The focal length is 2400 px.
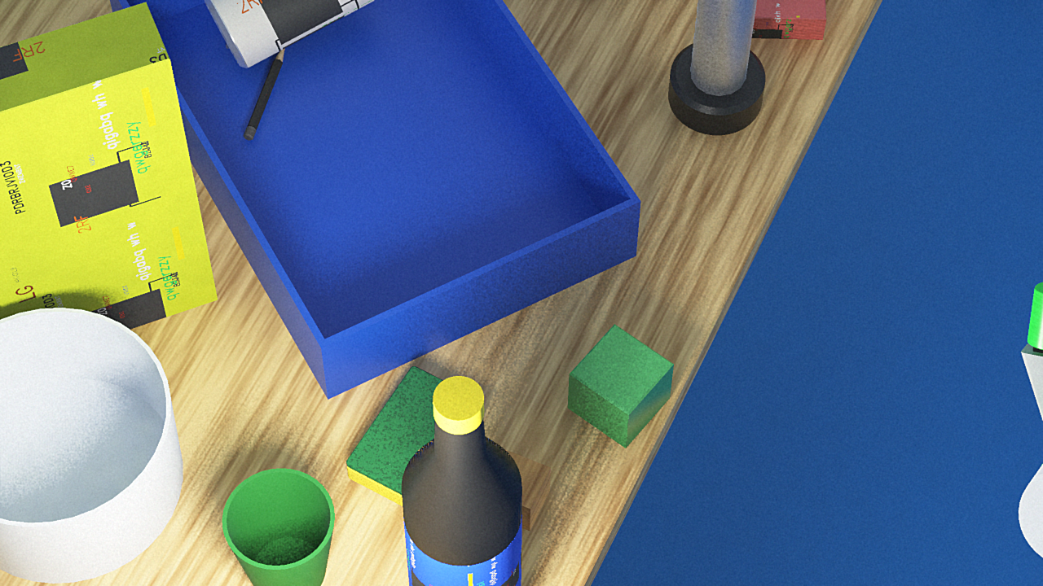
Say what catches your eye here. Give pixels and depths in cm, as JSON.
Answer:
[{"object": "cup", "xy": [280, 527], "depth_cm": 168.0}, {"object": "pencil", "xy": [264, 96], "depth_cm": 188.1}]

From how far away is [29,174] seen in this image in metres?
1.582

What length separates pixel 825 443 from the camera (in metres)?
2.662

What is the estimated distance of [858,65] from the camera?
9.631ft

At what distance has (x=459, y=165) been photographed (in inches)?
73.12

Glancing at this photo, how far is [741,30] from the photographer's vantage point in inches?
70.39

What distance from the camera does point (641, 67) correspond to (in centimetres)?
191.1

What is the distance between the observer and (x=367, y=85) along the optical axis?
189.7cm

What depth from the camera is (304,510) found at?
165.9 cm

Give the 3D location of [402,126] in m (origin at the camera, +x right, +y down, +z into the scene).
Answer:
(-0.093, -0.130, 1.876)

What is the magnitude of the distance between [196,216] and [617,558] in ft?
3.319

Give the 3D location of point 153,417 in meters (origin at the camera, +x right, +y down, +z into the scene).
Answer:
(-0.266, 0.091, 1.739)

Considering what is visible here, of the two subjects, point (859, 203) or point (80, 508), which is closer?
point (80, 508)

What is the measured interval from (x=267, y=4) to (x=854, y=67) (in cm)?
124.3

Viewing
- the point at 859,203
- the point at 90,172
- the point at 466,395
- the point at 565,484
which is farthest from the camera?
the point at 859,203

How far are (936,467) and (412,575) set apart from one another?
1.193m

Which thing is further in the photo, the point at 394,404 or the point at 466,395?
the point at 394,404

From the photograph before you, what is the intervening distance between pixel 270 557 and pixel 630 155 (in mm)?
433
